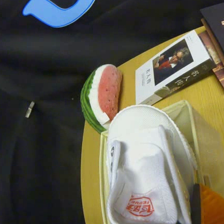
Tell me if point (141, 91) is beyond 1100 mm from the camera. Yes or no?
no

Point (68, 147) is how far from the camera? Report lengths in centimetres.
I'd say 106.4 cm.

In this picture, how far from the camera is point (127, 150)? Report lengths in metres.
Roughly 0.162 m.

